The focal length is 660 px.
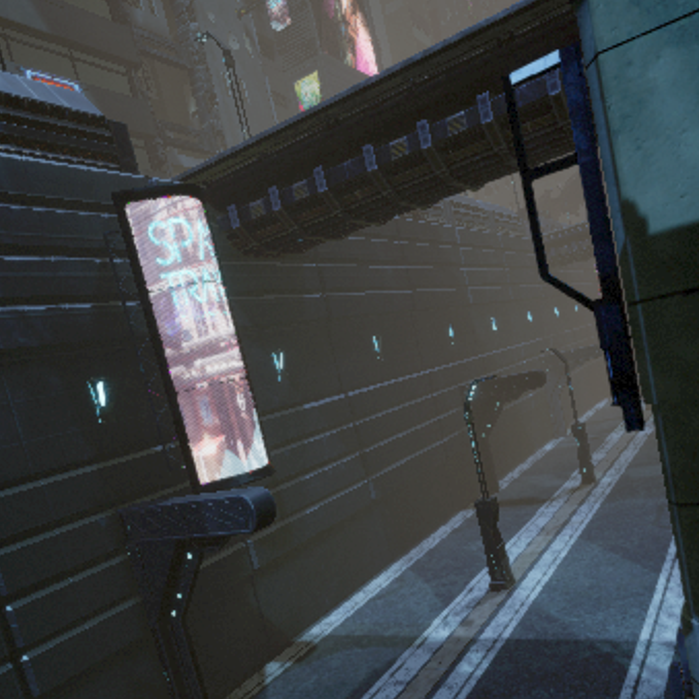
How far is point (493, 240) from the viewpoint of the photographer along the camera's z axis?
35.6 meters

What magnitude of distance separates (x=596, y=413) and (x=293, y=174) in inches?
1363

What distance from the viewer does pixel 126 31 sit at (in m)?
30.7

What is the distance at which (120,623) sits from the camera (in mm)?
12483

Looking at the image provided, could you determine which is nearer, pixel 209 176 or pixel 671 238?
pixel 671 238

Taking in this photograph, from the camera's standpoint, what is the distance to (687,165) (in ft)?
17.8

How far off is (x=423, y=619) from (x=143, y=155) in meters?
23.2

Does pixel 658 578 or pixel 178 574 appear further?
pixel 658 578

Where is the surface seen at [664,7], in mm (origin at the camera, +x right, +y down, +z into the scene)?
(2424, -2551, 5464)

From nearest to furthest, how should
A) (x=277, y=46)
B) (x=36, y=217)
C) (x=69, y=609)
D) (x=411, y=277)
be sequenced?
(x=69, y=609)
(x=36, y=217)
(x=411, y=277)
(x=277, y=46)

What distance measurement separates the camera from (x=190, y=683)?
505 inches

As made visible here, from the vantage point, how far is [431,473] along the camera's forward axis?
25111mm

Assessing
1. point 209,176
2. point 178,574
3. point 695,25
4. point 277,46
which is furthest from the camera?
point 277,46

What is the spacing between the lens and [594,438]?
117ft

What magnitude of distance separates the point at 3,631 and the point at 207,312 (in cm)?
847

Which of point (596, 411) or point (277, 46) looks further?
point (277, 46)

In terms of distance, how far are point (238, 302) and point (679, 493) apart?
1360cm

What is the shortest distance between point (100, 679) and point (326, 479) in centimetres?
856

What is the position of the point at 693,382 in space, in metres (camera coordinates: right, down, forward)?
(2.90, 0.30, 5.47)

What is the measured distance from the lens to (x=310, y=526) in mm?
17964

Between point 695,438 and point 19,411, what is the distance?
36.9 feet

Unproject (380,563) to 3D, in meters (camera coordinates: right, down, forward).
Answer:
(1.03, 7.10, 20.82)

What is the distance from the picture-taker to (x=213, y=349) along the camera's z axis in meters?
16.8
